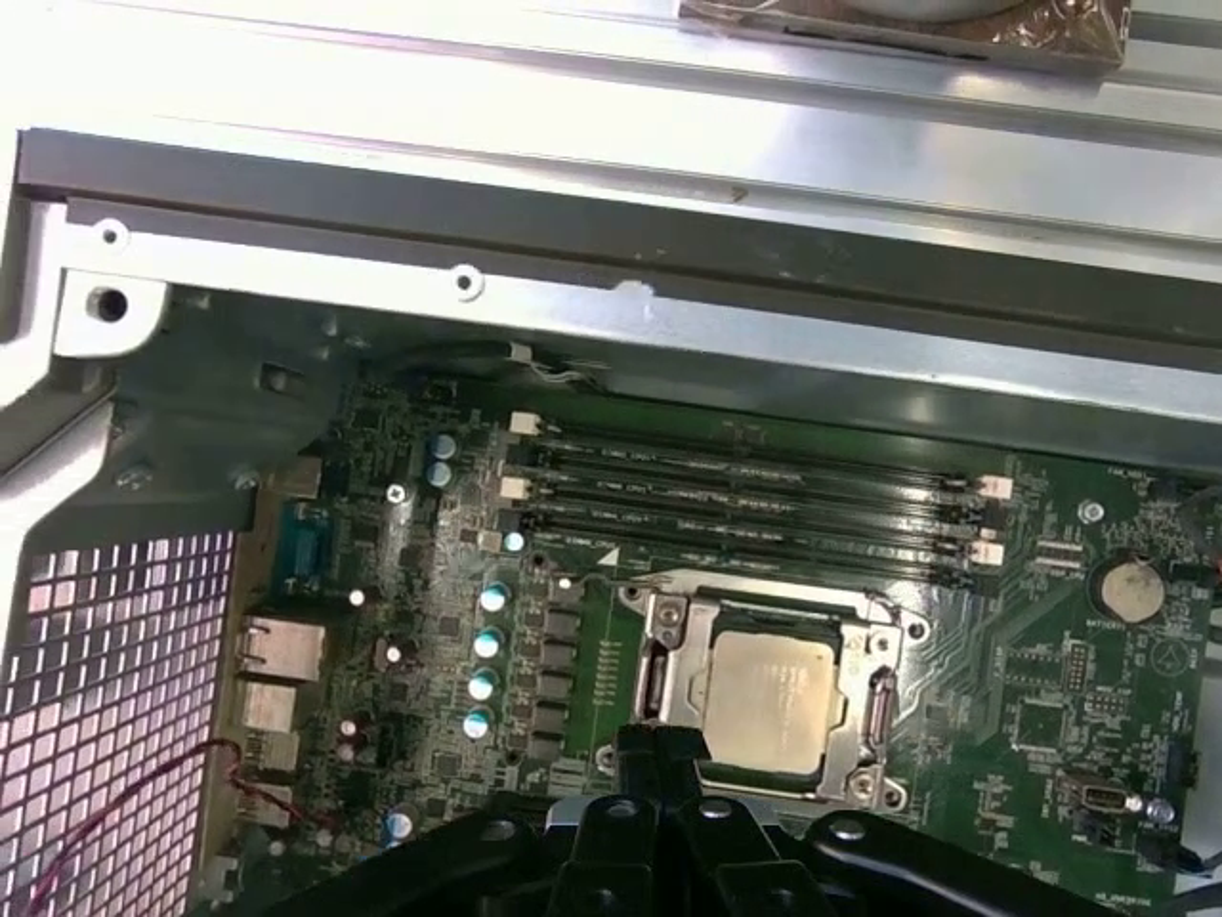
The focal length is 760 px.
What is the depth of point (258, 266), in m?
0.106
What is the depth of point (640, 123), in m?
0.282
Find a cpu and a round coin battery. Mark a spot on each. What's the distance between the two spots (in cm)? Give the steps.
Cpu: at (768, 702), depth: about 24.7 cm
Round coin battery: at (1127, 587), depth: about 24.7 cm
Difference in the image plane: about 12.5 cm
Depth difference = 24.7 - 24.7 = 0.0 cm
Distance = sqrt(difference in the image plane^2 + depth difference^2) = sqrt(12.5^2 + 0.0^2) = 12.5 cm
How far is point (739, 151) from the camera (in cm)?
28.2
